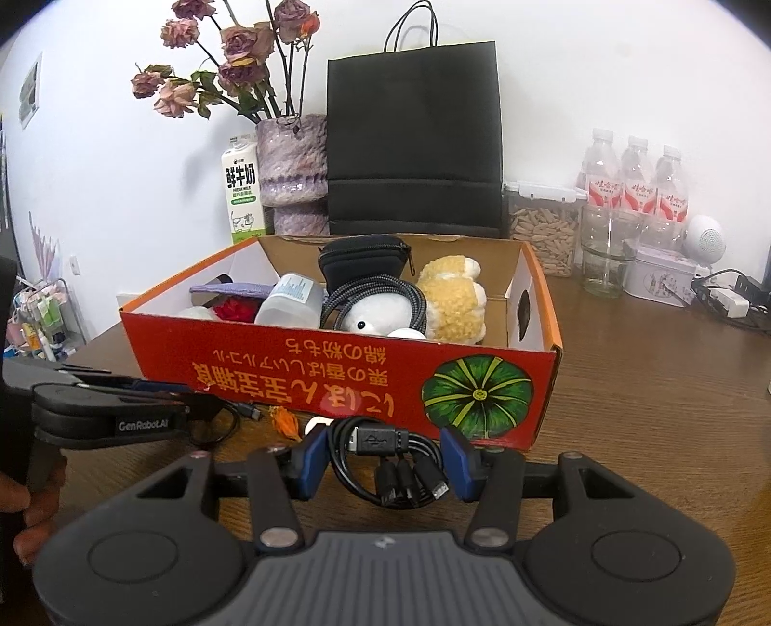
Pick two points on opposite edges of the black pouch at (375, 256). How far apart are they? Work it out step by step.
Real size: about 7.4 cm
Edges: (320, 269), (410, 249)
Size in the image = sqrt((410 - 320)^2 + (269 - 249)^2) = 92 px
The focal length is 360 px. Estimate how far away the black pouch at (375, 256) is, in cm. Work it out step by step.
Depth = focal length * real size / size in the image = 360 * 7.4 / 92 = 29.0 cm
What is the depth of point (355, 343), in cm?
18.7
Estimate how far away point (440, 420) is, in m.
0.201
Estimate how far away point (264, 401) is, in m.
0.237
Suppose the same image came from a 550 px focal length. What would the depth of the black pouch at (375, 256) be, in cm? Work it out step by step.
Depth = focal length * real size / size in the image = 550 * 7.4 / 92 = 44.2 cm
